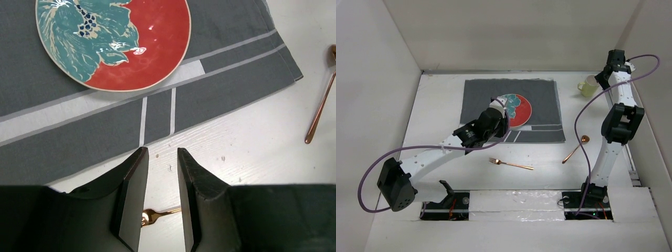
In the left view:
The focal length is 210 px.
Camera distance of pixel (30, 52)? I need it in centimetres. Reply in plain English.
The distance between the lens and pixel (30, 52) is 28.1 cm.

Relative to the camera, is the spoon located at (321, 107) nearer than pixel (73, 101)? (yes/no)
No

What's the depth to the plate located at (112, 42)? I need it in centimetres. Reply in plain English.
In camera coordinates, the plate located at (112, 42) has a depth of 30.2 cm.

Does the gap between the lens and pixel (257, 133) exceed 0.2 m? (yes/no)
Yes

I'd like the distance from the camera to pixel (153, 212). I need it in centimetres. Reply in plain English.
Relative to the camera, pixel (153, 212) sits at a depth of 30.7 cm.

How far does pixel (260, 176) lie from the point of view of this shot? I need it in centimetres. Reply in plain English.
From the viewpoint of this photo, pixel (260, 176) is 34.7 cm away.

